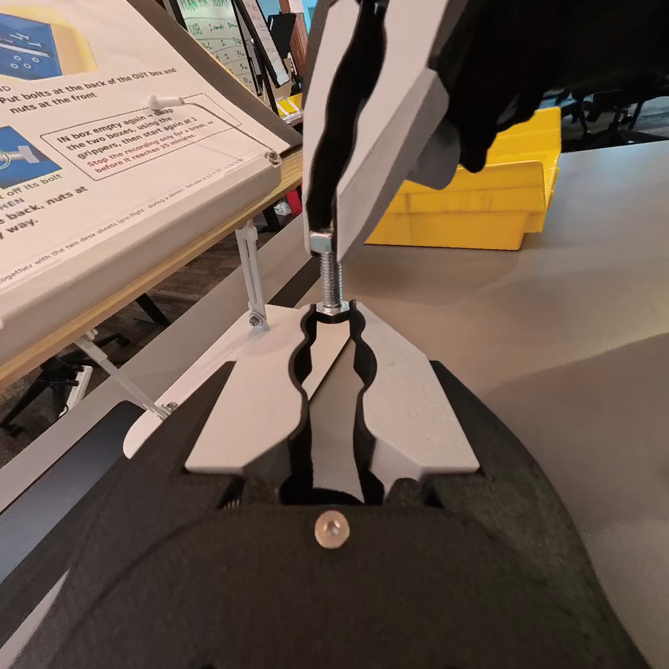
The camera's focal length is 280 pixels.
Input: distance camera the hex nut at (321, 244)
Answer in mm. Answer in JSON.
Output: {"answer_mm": 119}
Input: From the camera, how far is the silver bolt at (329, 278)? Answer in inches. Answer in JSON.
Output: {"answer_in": 5.0}
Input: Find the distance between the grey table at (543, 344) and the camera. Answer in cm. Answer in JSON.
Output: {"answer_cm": 24.5}
